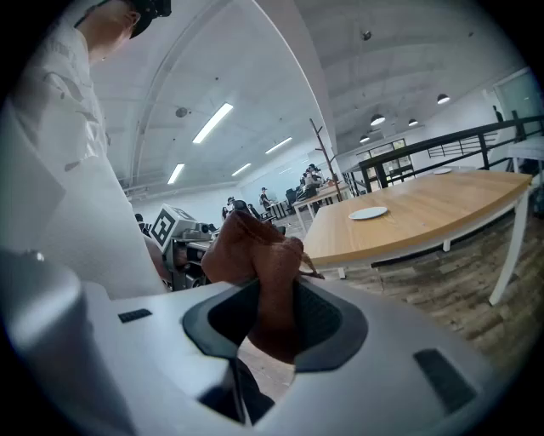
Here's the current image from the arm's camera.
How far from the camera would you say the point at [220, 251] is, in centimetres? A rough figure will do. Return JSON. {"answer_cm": 10}
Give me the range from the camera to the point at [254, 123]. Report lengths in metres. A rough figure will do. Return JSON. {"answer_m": 3.73}
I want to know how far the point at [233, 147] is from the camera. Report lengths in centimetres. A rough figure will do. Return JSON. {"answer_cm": 454}
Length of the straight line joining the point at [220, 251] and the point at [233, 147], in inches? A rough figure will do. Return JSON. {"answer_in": 212}
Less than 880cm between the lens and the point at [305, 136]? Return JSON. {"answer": true}
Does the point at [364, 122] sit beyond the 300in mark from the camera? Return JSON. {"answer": false}
